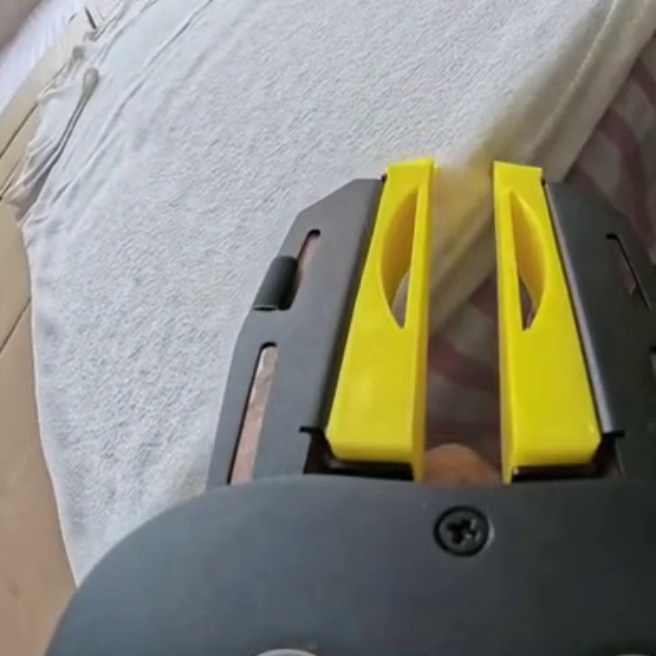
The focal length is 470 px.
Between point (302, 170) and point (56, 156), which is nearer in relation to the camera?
point (302, 170)

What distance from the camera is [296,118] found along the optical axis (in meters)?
0.386

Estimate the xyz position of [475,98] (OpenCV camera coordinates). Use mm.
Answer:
(96, -151, 275)

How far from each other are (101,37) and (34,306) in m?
0.718

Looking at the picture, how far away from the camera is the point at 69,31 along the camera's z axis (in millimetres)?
1181

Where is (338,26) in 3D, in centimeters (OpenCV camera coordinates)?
(-0.2, -28.3, 38.8)

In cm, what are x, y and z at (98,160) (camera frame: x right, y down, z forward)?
(-33.1, -20.5, 60.4)

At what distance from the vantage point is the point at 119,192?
0.532m

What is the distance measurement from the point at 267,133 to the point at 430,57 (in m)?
0.167

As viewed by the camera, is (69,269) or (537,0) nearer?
(537,0)

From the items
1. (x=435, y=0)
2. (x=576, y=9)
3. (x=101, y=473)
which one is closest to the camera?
(x=576, y=9)

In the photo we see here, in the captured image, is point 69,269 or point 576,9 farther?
point 69,269

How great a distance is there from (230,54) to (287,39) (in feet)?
0.306

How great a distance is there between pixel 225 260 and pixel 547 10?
0.321 m

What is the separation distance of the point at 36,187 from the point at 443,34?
2.404ft

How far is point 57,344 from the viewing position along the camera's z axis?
520mm

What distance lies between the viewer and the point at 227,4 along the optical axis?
0.537m

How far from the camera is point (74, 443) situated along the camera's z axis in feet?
1.492

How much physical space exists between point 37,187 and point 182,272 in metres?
0.505

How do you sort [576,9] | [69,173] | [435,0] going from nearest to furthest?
1. [576,9]
2. [435,0]
3. [69,173]

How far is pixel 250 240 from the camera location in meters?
0.377

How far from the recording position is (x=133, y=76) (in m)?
0.632

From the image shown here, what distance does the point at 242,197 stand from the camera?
0.399 m
